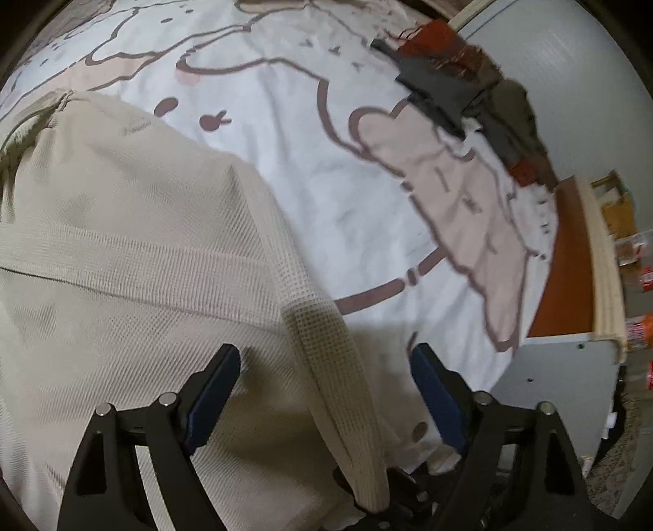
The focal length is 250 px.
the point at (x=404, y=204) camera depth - 21 cm
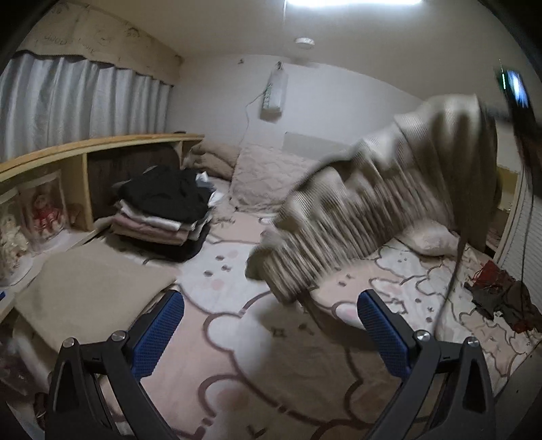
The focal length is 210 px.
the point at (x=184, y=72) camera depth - 109 cm
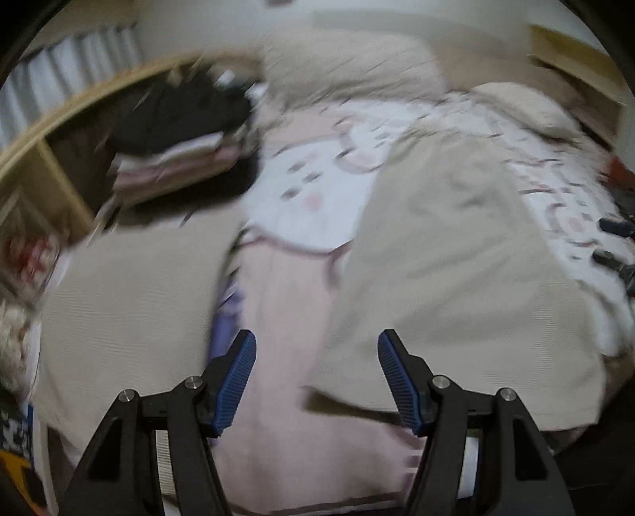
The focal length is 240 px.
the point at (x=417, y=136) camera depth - 40 cm
